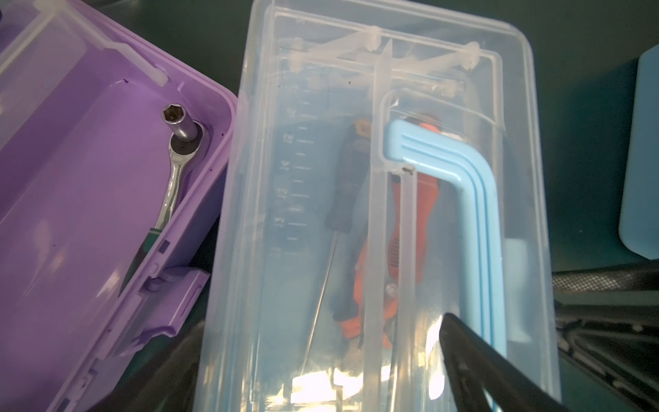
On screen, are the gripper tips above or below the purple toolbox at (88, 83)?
The gripper tips appear below the purple toolbox at (88, 83) in the 2D image.
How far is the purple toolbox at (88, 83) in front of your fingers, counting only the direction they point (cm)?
Roughly 15.3 cm ahead of the tips.
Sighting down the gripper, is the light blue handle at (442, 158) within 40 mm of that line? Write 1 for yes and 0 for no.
0
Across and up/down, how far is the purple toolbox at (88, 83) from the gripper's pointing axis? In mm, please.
It's 203 mm left and 83 mm up.
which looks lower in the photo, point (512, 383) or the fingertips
In the photo, point (512, 383) appears lower than the fingertips.
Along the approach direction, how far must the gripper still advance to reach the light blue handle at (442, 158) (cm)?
It's 3.5 cm.
